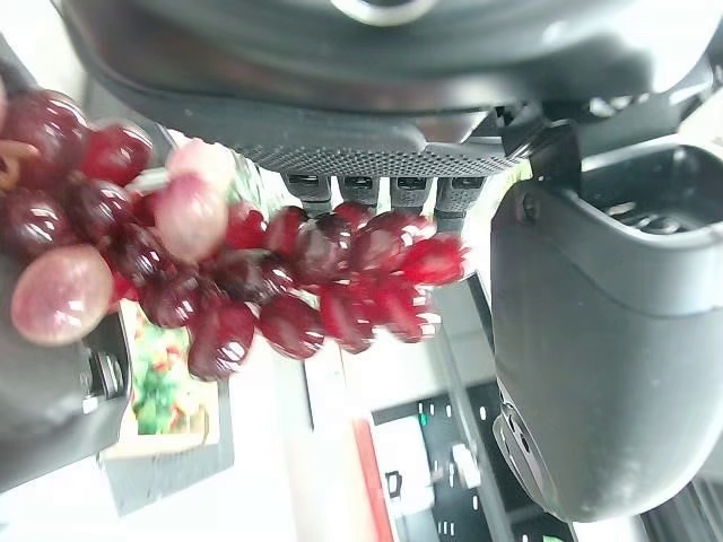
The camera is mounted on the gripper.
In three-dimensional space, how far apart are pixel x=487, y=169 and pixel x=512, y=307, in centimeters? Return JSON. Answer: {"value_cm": 3.4}
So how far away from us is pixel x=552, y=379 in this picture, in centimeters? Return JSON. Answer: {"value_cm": 7.8}
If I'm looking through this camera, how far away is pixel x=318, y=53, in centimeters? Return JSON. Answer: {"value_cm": 5.1}
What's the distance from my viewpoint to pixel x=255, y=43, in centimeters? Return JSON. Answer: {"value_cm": 5.1}
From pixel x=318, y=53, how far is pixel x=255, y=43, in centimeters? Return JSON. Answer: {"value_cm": 0.9}
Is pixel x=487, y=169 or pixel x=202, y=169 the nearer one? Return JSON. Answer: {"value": "pixel x=487, y=169"}
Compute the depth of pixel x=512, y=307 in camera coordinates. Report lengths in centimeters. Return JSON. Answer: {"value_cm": 8.3}
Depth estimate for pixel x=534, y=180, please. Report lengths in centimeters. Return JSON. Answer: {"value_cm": 6.9}
